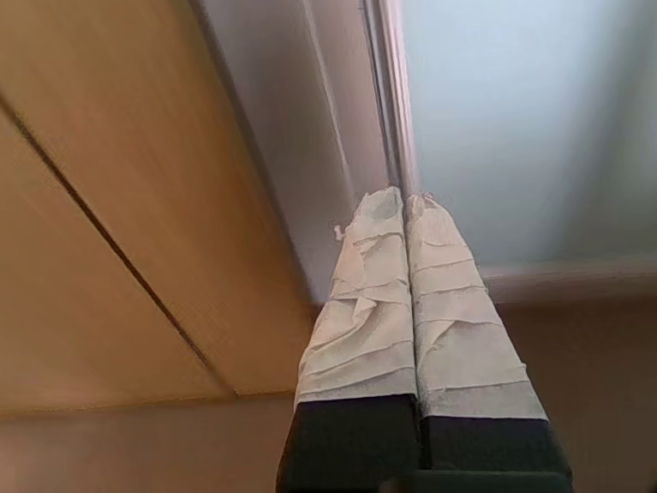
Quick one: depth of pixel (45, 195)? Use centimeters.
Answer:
49.5 centimeters.
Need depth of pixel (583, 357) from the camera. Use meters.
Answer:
0.809 meters.
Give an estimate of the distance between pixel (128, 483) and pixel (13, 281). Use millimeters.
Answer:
377 millimeters.
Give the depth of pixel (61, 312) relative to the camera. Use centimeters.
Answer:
64.1 centimeters.
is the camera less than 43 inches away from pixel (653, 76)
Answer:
Yes.
